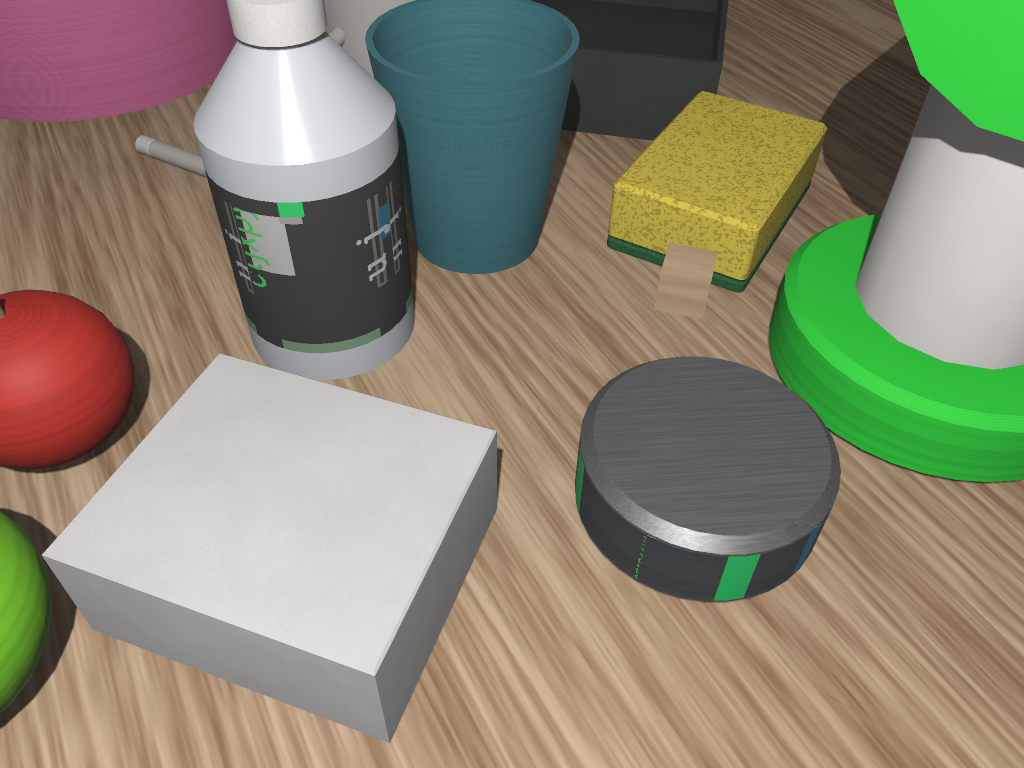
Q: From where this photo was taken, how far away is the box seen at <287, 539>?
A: 23.9 cm
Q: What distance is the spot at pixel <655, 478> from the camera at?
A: 26.7 cm
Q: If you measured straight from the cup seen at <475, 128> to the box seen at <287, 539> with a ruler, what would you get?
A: 17.6 cm
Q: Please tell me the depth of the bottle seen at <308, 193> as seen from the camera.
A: 28.3 cm
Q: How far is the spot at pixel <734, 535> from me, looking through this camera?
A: 25.2 cm
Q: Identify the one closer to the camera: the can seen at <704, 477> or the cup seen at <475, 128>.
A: the can
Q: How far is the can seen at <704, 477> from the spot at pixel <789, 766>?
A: 8.5 cm
